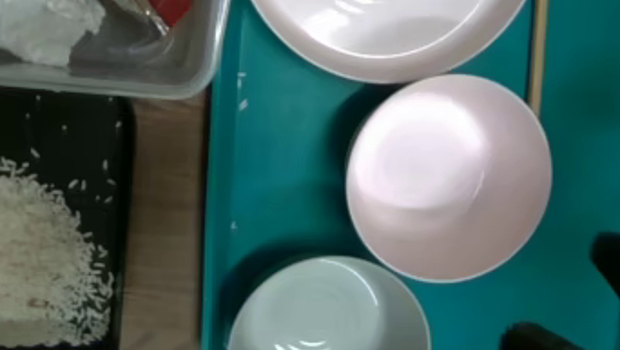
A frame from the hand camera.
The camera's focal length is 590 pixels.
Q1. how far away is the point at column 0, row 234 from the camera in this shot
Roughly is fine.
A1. 346 millimeters.

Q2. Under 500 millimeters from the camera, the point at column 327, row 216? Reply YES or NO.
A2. YES.

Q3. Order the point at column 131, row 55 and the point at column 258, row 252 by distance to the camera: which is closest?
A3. The point at column 131, row 55.

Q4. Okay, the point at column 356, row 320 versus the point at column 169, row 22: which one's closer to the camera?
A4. The point at column 169, row 22.

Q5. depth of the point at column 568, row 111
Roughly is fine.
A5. 408 millimeters.

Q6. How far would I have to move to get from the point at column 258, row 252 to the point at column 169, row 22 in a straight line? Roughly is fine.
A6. 159 millimeters.

